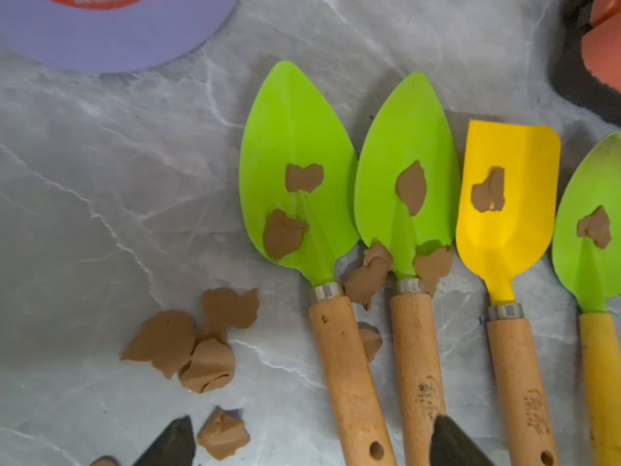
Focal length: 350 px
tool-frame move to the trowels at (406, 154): 6 cm to the right; 4 cm up; 14 cm forward
